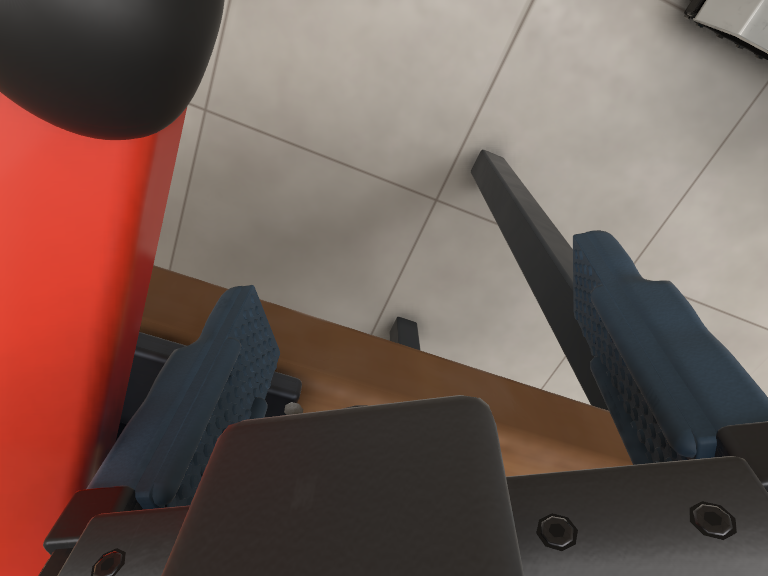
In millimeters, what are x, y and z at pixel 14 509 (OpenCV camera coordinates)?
(-77, 46, 106)

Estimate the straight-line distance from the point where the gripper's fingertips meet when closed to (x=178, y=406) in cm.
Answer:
7.4

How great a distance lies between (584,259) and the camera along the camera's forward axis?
0.442 feet

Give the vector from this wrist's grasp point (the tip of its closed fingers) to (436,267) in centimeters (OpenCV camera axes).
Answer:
(10.1, -4.6, 91.5)

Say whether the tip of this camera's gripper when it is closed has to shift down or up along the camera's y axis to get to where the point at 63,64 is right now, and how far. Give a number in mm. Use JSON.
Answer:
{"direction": "up", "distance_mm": 28}

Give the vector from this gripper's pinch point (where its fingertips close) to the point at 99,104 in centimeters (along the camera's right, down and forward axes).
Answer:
(-4.4, -2.5, -9.6)

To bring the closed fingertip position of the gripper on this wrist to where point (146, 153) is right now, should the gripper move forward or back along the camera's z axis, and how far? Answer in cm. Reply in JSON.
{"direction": "back", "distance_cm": 8.4}

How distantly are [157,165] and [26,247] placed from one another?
0.024 m

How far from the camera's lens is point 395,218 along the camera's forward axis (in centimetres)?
101.5

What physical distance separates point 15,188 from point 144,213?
17 mm

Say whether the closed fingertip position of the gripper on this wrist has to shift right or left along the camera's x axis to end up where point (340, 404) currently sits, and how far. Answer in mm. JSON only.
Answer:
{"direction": "left", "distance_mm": 28}

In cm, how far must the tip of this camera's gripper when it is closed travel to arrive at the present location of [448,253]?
91.0

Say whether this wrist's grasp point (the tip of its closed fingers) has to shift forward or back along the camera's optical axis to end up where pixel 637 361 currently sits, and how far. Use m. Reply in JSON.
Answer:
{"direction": "back", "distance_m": 0.059}

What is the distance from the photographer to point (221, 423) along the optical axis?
0.124 meters

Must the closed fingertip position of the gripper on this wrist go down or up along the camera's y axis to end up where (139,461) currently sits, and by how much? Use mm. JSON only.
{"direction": "down", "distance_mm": 31}

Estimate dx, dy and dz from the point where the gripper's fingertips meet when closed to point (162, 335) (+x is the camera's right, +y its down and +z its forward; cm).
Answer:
(-9.7, 1.6, 4.4)

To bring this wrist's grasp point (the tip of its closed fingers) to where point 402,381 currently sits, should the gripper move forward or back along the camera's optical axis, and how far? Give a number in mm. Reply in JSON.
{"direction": "forward", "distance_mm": 75}

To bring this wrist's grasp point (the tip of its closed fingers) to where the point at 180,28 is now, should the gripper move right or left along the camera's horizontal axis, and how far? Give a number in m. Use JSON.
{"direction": "left", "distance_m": 0.033}

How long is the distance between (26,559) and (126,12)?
121mm

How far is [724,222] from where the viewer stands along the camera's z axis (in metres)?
1.031
